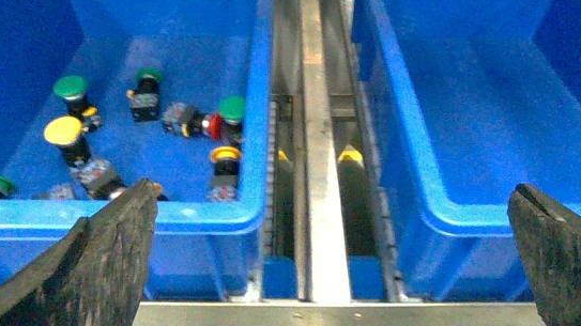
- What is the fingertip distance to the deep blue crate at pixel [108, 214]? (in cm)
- approx. 4.8 cm
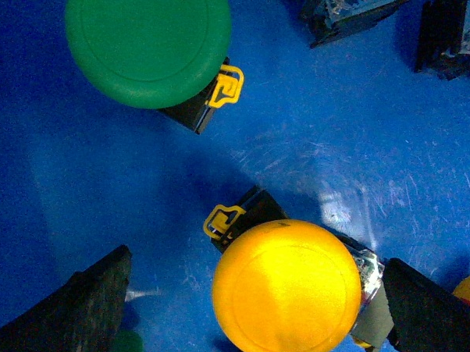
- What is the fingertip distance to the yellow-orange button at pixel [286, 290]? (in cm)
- approx. 2.5 cm
